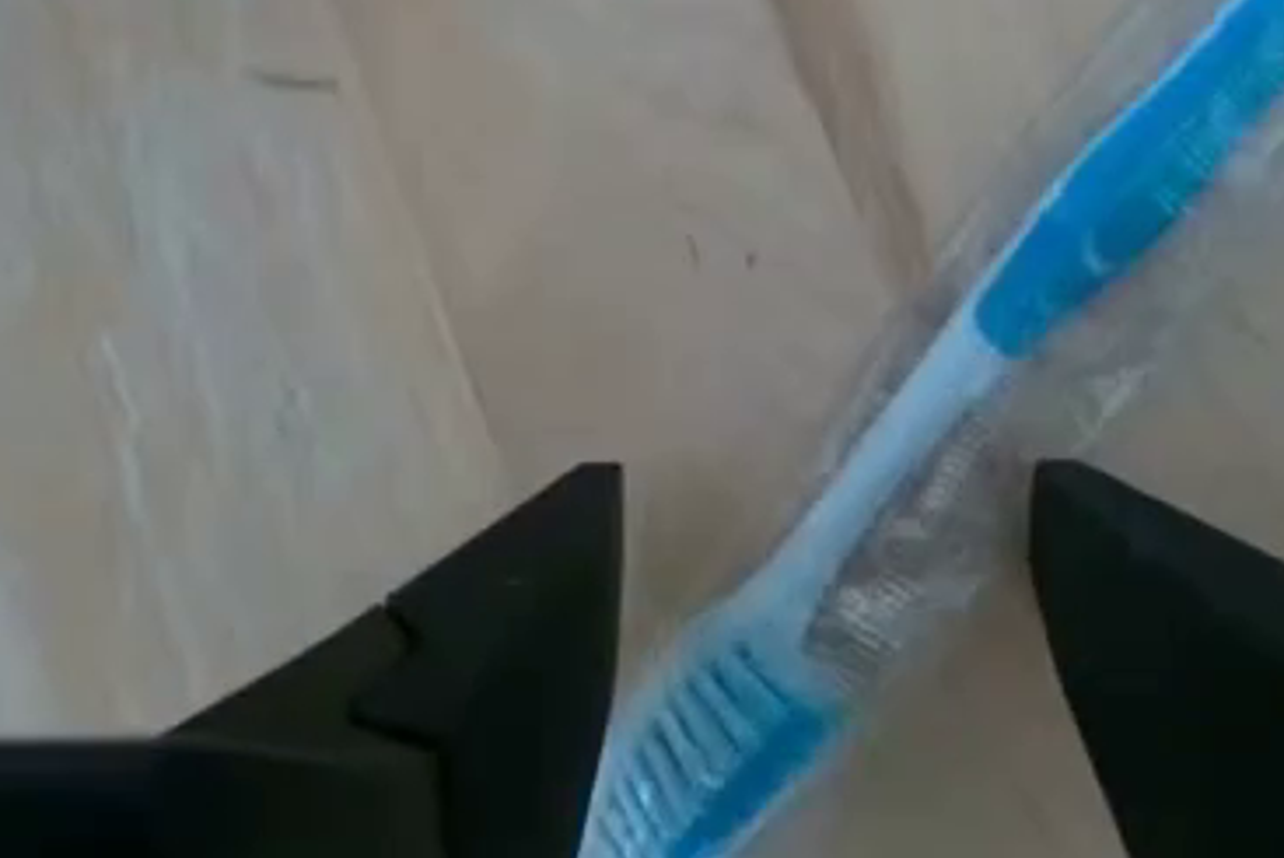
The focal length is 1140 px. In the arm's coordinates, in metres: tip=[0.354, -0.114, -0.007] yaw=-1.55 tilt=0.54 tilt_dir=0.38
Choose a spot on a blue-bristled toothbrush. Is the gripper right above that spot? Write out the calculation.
Blue-bristled toothbrush: at (729, 726)
Where the gripper would land: (824, 499)
Gap right in the image ≈ -0.009 m
Gap up in the image ≈ -0.021 m
Image right, in the arm's axes = (cos(yaw), sin(yaw)) = (cos(-1.55), sin(-1.55)) = (0.021, -1.000)
Image up, in the arm's axes = (-sin(yaw), cos(yaw)) = (1.000, 0.021)
Move = gap right · image right + gap up · image up = -0.009 · (0.021, -1.000) + (-0.021) · (1.000, 0.021) = (-0.021, 0.009) m
Goal = tip + move = (0.354, -0.114) + (-0.021, 0.009) = (0.333, -0.105) m
Length of the move = √((-0.021)² + 0.009²) = 0.023 m
Lined up (within 0.02 m)? 0.023 ≥ 0.02, so no
